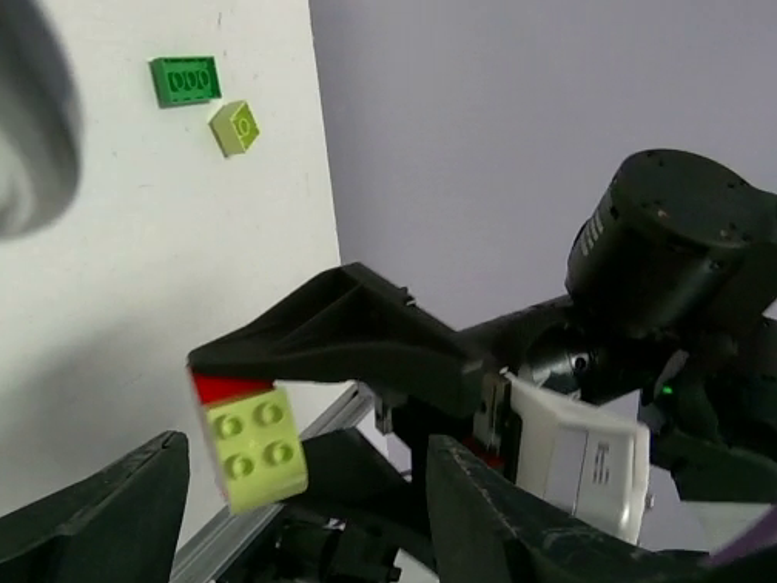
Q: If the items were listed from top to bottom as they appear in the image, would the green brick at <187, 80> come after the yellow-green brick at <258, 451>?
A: no
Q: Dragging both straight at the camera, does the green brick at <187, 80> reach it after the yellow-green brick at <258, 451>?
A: yes
